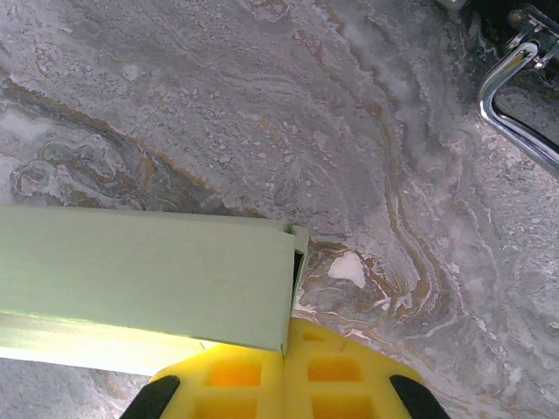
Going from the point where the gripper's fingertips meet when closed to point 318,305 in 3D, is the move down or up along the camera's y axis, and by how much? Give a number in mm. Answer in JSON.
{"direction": "down", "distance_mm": 20}

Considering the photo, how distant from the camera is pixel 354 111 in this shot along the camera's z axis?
193 millimetres

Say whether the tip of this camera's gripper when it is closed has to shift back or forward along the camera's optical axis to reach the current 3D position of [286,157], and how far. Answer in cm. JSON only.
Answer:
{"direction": "forward", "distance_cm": 10.5}

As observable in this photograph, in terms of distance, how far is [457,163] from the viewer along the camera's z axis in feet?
0.61

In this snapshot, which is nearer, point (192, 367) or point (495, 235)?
point (192, 367)

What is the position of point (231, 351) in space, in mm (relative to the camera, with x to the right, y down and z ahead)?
(-11, 31, 74)

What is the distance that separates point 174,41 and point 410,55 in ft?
0.46

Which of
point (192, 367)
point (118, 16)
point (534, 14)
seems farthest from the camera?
point (118, 16)

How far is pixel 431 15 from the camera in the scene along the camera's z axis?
0.613 feet

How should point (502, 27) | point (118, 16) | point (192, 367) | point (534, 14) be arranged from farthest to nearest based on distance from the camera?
point (118, 16) > point (502, 27) > point (534, 14) > point (192, 367)

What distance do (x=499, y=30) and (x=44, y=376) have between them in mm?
344

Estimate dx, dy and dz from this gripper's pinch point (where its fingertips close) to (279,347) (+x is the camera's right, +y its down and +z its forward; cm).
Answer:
(-0.1, -0.7, -2.3)

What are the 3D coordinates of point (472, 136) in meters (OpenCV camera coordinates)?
(0.105, -0.040, 0.184)

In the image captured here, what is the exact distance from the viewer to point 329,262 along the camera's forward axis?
0.20 m

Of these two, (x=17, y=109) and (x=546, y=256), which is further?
(x=17, y=109)

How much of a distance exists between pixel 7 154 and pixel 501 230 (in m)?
0.31

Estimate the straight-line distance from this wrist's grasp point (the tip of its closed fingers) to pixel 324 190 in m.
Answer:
0.12

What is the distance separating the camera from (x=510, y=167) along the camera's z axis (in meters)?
0.18

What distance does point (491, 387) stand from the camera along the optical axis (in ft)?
0.60

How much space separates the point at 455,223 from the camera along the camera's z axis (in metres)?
0.19

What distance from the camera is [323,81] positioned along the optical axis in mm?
195

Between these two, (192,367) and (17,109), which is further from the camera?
(17,109)

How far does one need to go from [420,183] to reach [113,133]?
7.38 inches

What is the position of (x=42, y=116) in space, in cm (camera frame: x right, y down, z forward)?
(-15.6, -6.1, 22.1)

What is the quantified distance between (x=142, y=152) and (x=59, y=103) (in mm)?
67

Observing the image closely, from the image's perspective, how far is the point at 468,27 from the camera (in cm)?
18.4
